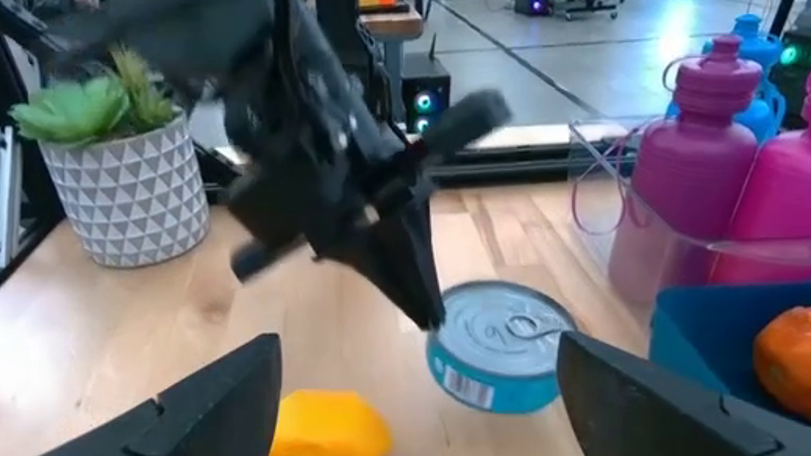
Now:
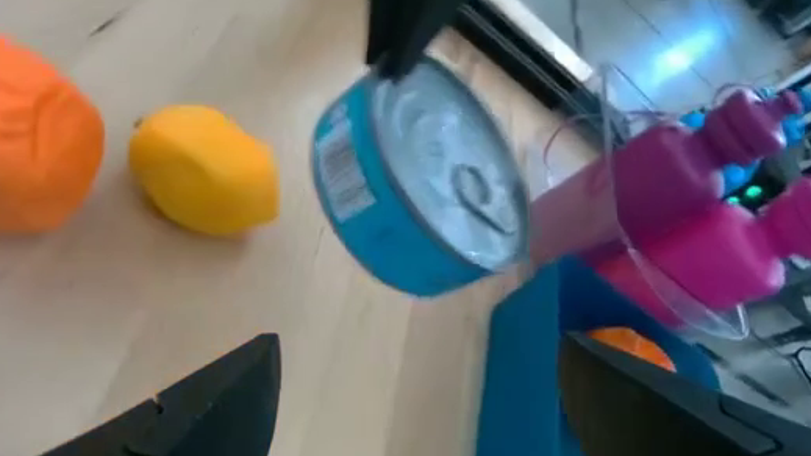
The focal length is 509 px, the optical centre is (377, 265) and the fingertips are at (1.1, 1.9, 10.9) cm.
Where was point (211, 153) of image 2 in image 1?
[314, 430]
